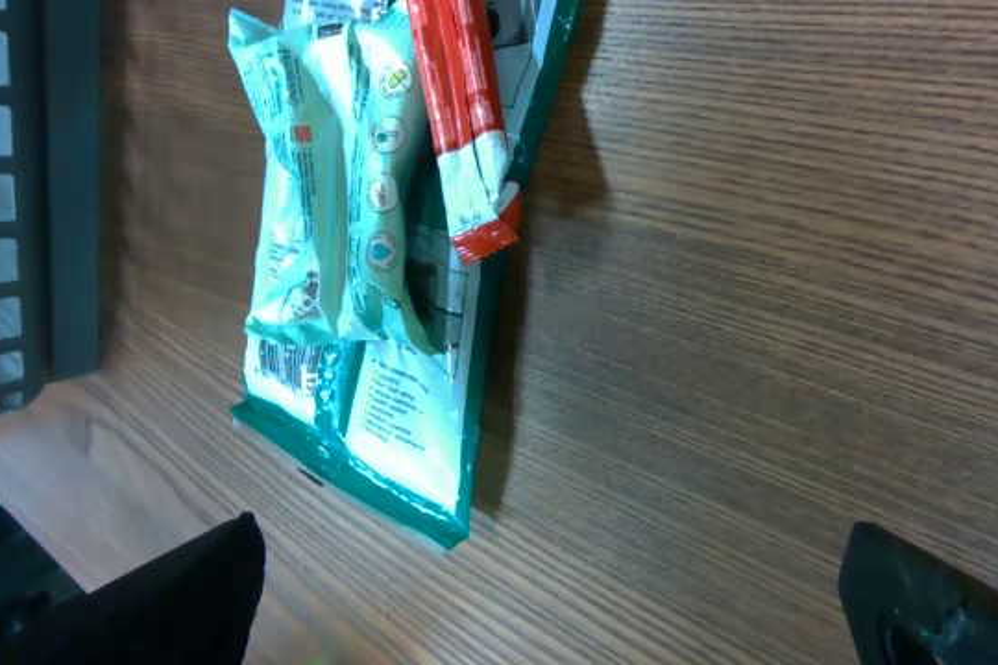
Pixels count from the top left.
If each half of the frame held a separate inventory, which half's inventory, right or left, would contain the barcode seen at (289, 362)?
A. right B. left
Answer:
B
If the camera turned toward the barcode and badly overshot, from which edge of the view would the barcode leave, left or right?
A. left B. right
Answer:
B
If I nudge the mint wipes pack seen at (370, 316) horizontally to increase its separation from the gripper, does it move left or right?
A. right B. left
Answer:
B
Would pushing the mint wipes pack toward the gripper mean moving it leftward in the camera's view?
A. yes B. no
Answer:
B
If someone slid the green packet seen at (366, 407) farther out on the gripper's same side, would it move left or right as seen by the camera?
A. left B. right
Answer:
A
